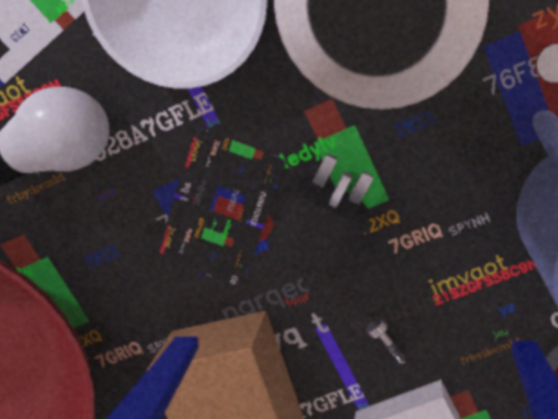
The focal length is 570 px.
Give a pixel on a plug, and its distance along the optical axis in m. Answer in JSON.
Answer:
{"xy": [321, 223], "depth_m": 0.287}

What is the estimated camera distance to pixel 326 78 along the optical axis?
167mm

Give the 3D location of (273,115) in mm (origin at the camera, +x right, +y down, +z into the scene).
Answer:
(-2, -52, 316)

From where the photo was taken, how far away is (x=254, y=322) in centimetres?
35.1

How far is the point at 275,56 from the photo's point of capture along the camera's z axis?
0.304 meters

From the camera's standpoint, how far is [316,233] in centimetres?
29.0

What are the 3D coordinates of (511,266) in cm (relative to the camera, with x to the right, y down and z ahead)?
(13.7, 3.4, 32.1)

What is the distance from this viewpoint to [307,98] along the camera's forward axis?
0.308 metres

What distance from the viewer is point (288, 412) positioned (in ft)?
1.179

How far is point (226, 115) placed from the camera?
321 mm

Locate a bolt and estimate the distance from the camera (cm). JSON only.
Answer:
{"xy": [380, 331], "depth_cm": 33.9}

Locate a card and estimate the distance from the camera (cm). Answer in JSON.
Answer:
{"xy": [220, 207], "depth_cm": 34.1}

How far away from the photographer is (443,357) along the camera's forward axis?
351 mm

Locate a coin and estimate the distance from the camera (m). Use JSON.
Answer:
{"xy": [555, 62], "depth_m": 0.274}
